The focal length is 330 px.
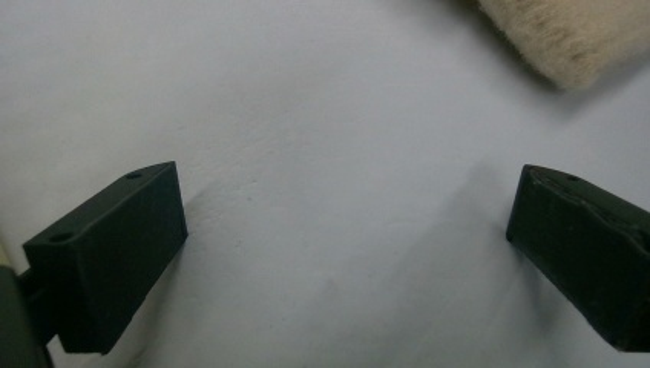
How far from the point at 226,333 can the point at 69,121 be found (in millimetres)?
87

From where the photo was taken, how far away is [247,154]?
0.11 meters

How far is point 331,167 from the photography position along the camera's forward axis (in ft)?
0.34

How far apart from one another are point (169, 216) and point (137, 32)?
88mm

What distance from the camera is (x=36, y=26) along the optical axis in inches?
4.94

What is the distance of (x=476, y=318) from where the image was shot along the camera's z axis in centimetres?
8.8

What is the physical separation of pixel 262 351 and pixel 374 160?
0.06 meters

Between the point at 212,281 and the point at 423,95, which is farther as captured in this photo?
the point at 423,95

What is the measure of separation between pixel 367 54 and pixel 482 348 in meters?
0.10

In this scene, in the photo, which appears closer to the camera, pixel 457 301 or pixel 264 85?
pixel 457 301

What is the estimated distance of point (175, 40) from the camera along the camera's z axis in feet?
0.41

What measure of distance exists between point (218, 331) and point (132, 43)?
4.25 inches

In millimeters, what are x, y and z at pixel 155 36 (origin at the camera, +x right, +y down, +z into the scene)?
(-64, -56, 125)

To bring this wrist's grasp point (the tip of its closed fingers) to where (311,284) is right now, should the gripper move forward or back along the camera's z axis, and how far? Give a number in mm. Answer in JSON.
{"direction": "back", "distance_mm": 22}

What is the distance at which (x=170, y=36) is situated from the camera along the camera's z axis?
126 mm

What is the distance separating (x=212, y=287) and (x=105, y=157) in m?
0.06

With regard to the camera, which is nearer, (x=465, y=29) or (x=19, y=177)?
(x=19, y=177)

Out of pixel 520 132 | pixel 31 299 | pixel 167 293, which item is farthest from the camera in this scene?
pixel 520 132

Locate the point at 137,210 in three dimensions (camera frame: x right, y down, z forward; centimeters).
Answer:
(-3.8, 0.5, 6.7)

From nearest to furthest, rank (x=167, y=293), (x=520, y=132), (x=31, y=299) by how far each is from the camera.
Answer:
(x=31, y=299), (x=167, y=293), (x=520, y=132)

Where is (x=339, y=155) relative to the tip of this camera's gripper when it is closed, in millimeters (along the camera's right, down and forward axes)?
(-5, -11, -5)

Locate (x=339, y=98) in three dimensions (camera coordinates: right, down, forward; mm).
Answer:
(5, -30, 116)

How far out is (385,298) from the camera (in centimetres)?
8.9

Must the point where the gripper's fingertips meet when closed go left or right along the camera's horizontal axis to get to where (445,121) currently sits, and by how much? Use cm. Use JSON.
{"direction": "right", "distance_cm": 3.1}

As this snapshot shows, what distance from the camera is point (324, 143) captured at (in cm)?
10.8

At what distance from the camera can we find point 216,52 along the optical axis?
12.3cm

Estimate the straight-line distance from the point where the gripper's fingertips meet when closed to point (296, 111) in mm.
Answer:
33
